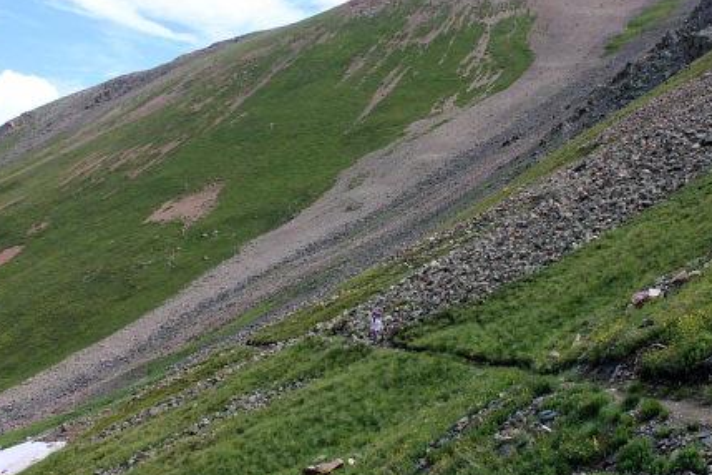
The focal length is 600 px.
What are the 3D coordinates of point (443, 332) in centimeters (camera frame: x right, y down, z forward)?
(477, 515, 3263)

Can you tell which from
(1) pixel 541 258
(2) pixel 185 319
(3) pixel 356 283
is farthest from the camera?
(2) pixel 185 319

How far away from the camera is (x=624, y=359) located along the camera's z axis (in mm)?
18984

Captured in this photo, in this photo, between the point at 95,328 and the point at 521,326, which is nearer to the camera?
the point at 521,326

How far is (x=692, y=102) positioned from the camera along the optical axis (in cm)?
4716

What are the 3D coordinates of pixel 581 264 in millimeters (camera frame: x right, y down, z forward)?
(12109, 1465, 32043)

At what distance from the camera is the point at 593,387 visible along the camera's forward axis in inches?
713

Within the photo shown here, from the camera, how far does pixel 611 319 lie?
23.5 meters

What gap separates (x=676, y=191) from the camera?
3474 cm

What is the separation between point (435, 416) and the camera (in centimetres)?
2362

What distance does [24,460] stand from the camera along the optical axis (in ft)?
151

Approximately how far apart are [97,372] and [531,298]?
173 ft

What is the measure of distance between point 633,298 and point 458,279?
50.0 ft

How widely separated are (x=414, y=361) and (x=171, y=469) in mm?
12696

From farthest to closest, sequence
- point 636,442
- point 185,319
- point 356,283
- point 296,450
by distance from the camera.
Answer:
point 185,319, point 356,283, point 296,450, point 636,442

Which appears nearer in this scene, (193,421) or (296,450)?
(296,450)

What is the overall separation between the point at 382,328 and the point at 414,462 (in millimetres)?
16649

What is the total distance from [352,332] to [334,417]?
10.4 m

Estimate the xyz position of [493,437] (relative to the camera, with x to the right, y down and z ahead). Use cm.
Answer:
(420, 607, 1842)

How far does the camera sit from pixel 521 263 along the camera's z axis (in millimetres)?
35975

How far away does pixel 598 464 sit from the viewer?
14.9 m

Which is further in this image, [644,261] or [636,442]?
[644,261]

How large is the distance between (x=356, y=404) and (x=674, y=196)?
849 inches
